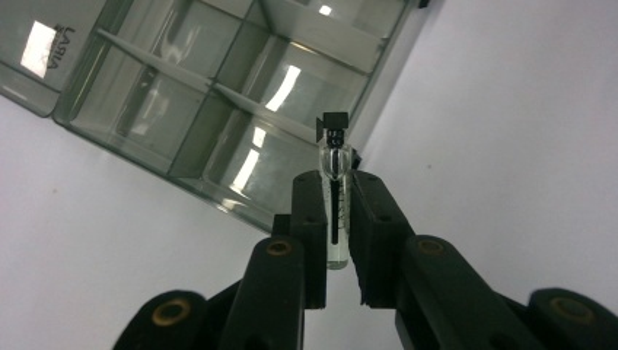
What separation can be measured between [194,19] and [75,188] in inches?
4.93

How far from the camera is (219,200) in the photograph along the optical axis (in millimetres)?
156

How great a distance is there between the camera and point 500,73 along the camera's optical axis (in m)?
0.174

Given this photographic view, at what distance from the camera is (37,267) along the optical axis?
0.190 m

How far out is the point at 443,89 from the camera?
0.177 metres

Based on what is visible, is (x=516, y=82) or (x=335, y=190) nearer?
(x=335, y=190)

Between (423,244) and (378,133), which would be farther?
(378,133)

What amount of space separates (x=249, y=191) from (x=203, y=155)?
33mm

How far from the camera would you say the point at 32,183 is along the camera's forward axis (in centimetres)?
19.3

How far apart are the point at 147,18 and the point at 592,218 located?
10.92 inches

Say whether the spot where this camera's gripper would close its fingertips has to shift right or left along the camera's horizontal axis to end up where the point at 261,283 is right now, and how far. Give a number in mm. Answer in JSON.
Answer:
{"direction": "left", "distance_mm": 18}

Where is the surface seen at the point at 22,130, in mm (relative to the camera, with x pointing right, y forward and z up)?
(-177, 194, 28)

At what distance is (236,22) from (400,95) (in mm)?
104

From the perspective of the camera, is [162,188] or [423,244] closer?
[423,244]

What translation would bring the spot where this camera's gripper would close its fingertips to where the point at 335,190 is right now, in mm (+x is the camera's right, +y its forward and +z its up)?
(-2, -25, 3)

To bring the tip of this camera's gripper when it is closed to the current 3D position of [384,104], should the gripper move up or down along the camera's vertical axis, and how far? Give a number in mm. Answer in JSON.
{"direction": "up", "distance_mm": 48}

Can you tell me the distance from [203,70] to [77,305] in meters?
0.159

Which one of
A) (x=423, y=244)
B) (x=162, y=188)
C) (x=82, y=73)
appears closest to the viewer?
(x=423, y=244)

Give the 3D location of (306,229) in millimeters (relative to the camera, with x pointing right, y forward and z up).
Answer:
(-1, 72, -12)

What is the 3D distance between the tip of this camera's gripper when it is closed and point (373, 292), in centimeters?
4.4

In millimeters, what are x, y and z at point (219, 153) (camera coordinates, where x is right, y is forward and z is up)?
(-52, 184, 12)

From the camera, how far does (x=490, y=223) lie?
173mm

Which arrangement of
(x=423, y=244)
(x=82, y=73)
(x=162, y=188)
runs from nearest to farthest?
(x=423, y=244) < (x=82, y=73) < (x=162, y=188)

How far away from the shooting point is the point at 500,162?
174mm

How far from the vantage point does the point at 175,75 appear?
6.92 inches

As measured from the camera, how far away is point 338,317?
178 mm

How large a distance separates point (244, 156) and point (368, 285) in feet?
0.411
